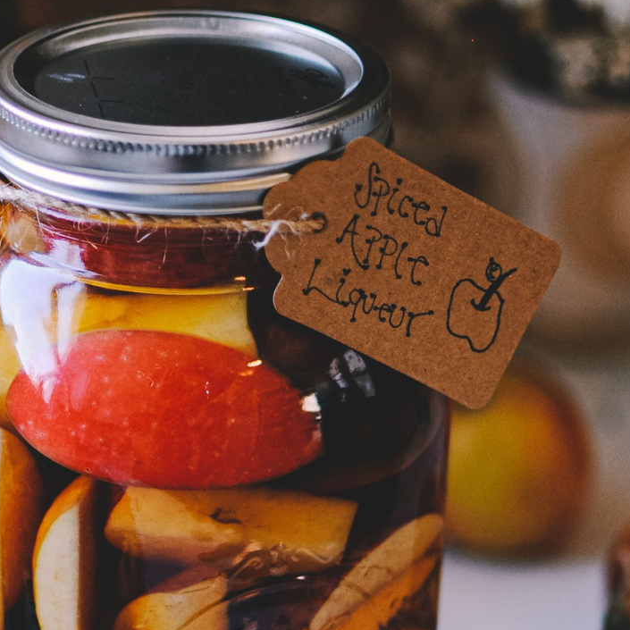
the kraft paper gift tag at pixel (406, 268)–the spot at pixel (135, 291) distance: 5.9 cm.
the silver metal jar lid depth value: 50.1 cm.
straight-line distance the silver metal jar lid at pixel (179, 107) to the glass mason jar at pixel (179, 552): 9.7 cm.
